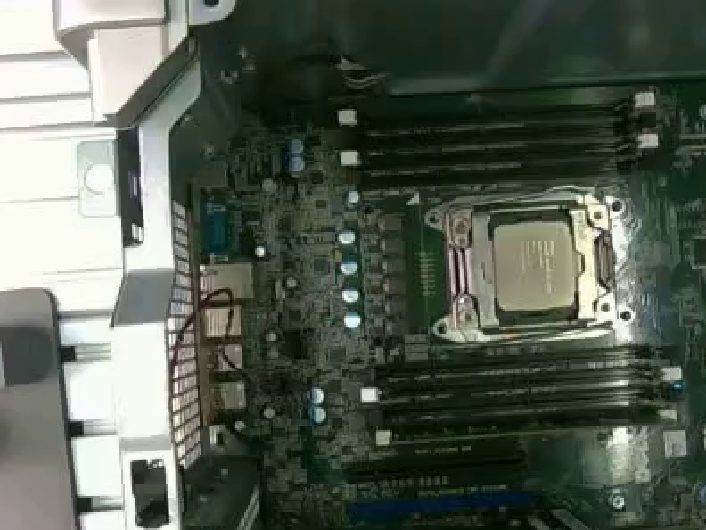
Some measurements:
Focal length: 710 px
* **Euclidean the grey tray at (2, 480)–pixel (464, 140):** 0.294 m
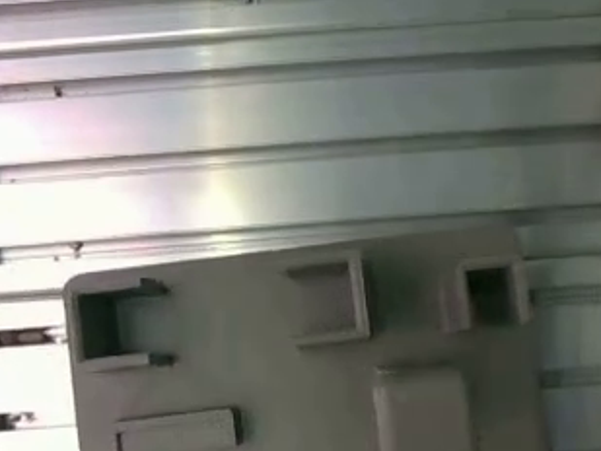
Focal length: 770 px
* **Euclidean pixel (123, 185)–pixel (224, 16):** 0.096 m
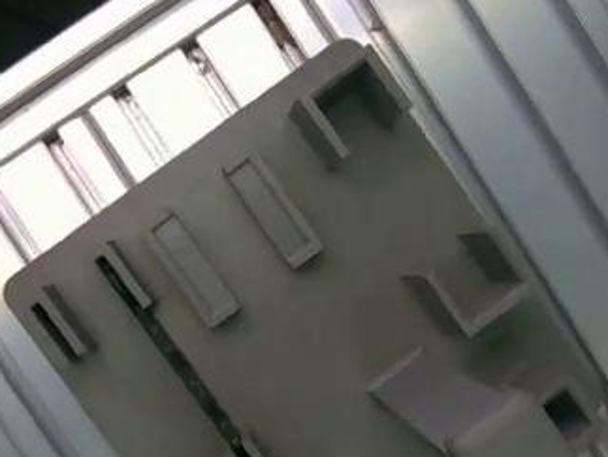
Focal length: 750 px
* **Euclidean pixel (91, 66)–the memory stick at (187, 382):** 0.160 m
